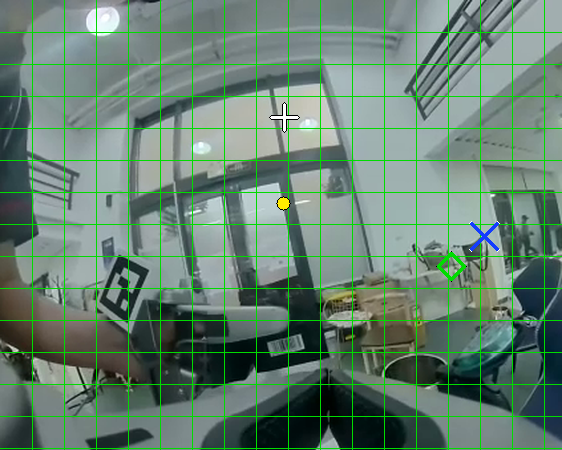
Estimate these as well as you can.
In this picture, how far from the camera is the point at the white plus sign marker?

~11.9 feet

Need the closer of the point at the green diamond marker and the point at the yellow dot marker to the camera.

The point at the green diamond marker

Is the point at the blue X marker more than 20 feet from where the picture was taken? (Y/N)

N

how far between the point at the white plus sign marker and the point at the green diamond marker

~11.7 feet

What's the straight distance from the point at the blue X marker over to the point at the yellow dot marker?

~12.0 feet

